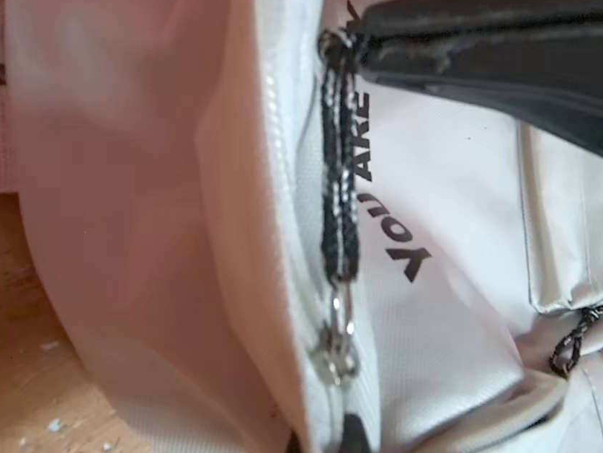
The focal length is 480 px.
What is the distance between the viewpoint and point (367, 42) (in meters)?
0.082

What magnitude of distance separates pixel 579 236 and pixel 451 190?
0.087 m

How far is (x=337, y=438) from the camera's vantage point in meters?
0.081

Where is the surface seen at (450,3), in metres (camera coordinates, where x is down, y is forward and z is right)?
(-0.034, 0.074, 0.024)

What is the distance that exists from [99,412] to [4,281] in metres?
0.045

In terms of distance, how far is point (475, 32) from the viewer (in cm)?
7.5

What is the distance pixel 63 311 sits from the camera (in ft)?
0.445

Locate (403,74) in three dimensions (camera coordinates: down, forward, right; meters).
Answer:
(-0.025, 0.082, 0.018)

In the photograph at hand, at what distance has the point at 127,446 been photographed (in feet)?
0.520

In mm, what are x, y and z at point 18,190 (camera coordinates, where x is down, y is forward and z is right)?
(-11, 141, -80)

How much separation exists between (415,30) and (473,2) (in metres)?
0.010

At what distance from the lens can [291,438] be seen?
88mm

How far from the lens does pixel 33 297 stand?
5.72 inches

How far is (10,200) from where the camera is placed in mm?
143

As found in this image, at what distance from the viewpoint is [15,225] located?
0.470 feet
